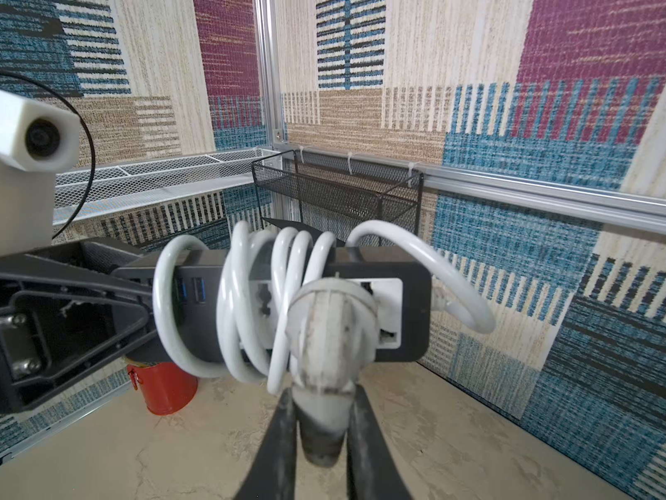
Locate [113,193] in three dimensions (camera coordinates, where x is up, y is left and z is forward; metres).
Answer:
(0.093, 0.390, 0.480)

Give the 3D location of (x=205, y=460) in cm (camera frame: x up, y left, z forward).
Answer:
(-31.8, 20.8, 45.0)

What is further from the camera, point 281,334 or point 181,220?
point 181,220

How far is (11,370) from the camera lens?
121mm

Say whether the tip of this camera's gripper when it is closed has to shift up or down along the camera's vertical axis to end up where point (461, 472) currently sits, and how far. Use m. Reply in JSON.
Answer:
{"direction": "down", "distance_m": 0.269}

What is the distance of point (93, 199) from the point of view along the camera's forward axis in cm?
46.0

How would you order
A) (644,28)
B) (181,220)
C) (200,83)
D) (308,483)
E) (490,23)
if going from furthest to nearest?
1. (181,220)
2. (200,83)
3. (308,483)
4. (490,23)
5. (644,28)

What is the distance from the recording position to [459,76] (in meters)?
0.412

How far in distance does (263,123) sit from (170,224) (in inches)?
12.50

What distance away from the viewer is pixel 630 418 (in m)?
0.414

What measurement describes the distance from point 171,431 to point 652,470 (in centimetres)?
73.4

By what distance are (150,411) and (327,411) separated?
61.2 centimetres

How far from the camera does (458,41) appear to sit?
396 millimetres

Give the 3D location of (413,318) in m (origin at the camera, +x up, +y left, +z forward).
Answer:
(-0.032, -0.040, 0.143)

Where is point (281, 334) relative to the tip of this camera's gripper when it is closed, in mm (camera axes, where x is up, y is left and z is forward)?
(12, 21, 38)

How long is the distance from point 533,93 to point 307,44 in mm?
420

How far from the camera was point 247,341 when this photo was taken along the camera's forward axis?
12.5 cm

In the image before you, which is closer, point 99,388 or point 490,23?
point 490,23

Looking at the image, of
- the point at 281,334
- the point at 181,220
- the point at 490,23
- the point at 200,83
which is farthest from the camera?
the point at 181,220

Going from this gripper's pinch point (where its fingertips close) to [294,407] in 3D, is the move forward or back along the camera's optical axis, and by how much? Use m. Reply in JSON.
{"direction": "back", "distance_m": 0.019}

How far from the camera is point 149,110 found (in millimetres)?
511

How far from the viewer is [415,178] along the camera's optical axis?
1.545ft

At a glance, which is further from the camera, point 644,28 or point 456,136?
point 456,136

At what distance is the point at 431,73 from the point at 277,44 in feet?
1.241

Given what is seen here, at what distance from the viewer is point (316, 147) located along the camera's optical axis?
636 millimetres

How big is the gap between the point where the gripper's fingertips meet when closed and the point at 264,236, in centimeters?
8.2

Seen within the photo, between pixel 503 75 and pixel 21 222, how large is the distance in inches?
19.59
